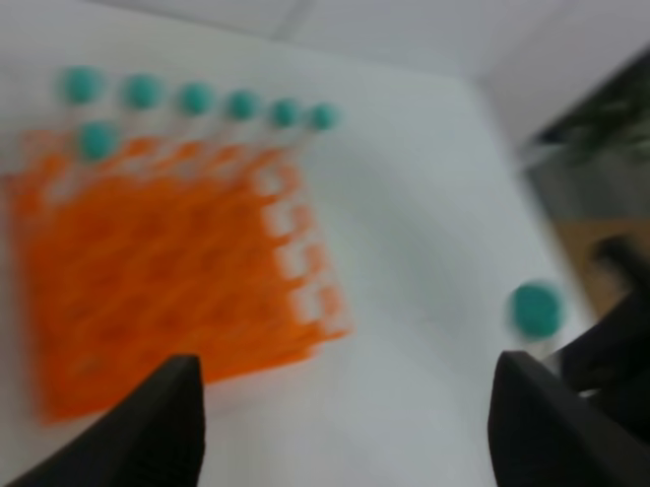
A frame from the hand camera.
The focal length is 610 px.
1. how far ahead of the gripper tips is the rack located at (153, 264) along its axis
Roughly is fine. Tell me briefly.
27cm along the approach axis.
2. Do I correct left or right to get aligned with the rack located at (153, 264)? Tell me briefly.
Left, judging by the image.
